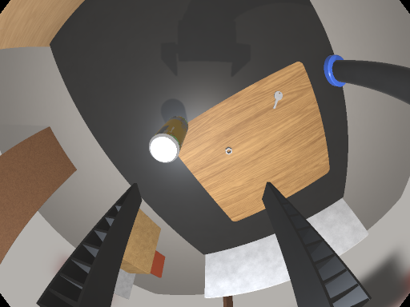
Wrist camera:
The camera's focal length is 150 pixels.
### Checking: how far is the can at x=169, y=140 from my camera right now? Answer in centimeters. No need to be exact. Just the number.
24

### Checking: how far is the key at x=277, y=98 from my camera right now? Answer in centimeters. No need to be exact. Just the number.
32

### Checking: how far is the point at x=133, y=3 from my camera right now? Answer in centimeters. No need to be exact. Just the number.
22

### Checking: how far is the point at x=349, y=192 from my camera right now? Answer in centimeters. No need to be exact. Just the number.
139

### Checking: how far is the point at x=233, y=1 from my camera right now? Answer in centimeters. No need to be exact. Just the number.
22

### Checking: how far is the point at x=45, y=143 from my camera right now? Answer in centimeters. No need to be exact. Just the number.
95

